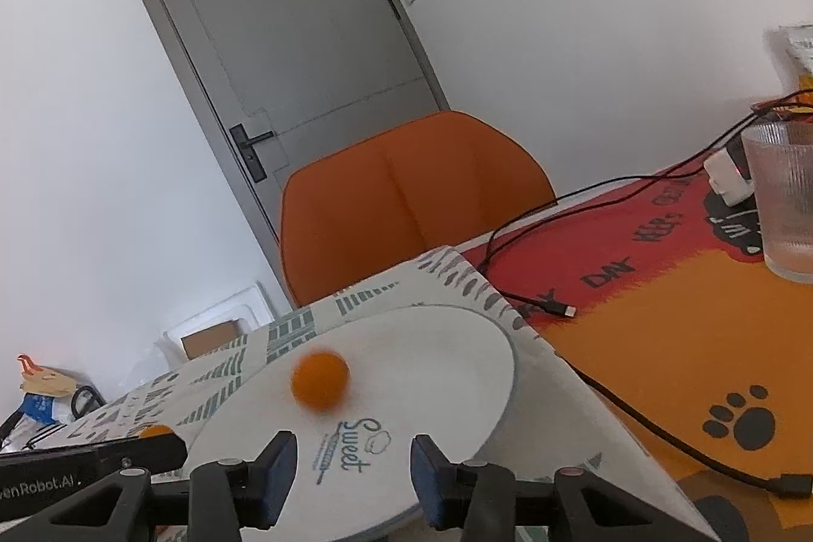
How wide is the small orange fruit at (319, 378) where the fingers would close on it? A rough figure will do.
about 40 mm
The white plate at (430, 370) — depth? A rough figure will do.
about 281 mm
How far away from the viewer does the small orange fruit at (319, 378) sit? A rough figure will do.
about 308 mm
